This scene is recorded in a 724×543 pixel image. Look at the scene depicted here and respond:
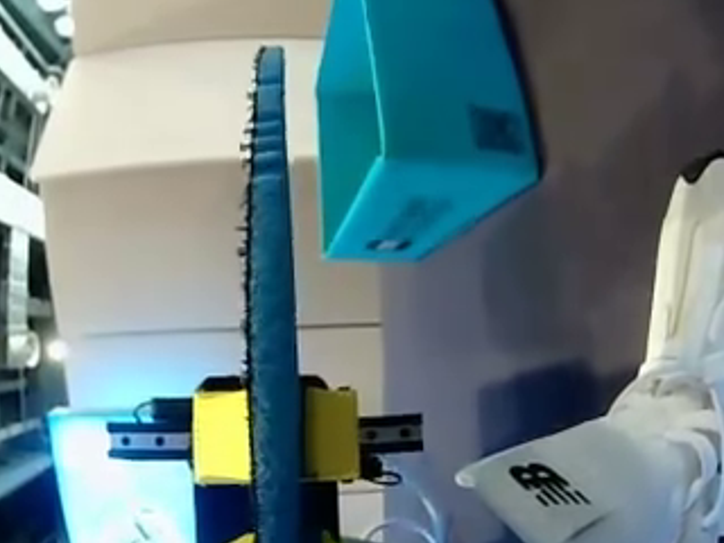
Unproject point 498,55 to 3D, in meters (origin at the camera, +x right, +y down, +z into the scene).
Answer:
(0.133, -0.207, 0.406)

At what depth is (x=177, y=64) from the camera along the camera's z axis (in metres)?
1.825

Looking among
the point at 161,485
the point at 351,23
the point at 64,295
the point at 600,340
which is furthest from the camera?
the point at 64,295

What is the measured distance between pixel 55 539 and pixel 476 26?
840.4cm

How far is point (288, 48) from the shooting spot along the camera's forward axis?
1980 mm

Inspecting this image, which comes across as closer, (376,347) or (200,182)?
(200,182)

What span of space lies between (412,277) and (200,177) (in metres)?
1.171

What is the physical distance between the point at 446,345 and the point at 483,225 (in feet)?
0.588

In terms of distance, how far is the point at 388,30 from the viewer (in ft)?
1.257

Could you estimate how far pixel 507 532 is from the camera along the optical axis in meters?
0.408

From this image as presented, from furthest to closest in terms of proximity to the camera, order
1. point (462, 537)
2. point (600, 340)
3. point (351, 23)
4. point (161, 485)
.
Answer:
point (161, 485), point (351, 23), point (462, 537), point (600, 340)

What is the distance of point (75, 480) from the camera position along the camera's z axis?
1399 mm

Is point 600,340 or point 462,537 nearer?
point 600,340

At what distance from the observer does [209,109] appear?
1.717 meters

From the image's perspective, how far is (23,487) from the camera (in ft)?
16.522

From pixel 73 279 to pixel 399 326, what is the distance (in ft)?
4.837

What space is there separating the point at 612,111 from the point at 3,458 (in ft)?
25.103

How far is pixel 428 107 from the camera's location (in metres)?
0.374

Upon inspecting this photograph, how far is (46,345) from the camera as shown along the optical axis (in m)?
5.845

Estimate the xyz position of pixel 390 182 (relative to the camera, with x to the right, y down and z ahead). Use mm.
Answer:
(25, -76, 402)

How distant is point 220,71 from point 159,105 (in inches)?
12.07

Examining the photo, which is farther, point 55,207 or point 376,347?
point 376,347

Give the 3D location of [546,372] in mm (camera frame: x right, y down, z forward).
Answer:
(160, 79, 381)
